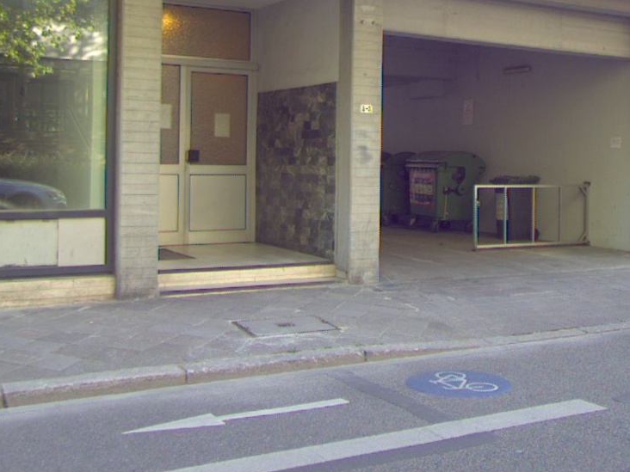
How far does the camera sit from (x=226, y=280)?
360 inches

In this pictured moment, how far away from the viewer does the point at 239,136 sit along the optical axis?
11435mm

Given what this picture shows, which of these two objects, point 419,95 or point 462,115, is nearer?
point 462,115

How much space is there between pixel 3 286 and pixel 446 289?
14.5 feet

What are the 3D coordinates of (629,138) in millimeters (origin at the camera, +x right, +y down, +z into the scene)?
(4777, -1413, 12599)

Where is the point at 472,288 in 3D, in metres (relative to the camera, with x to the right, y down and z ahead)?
(1.72, 0.54, 9.31)

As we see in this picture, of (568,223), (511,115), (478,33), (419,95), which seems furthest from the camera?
(419,95)

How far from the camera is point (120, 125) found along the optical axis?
26.8 feet

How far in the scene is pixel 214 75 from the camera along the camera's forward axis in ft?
36.7

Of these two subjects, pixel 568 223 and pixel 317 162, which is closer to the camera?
pixel 317 162

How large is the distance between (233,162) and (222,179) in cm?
25

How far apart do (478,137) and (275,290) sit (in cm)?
816

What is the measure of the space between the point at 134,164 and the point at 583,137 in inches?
315

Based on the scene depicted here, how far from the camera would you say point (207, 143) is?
36.8 ft

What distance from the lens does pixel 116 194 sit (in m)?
8.23

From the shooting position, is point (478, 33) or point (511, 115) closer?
point (478, 33)

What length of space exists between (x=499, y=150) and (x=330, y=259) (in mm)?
6545

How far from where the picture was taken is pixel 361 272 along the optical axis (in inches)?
376

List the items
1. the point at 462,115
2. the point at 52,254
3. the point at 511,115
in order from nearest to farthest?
the point at 52,254 < the point at 511,115 < the point at 462,115

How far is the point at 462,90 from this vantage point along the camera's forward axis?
52.7 ft

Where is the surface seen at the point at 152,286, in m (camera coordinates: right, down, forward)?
(-1.59, 0.47, 8.49)

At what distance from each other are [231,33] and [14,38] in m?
3.40

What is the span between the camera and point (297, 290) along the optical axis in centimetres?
862
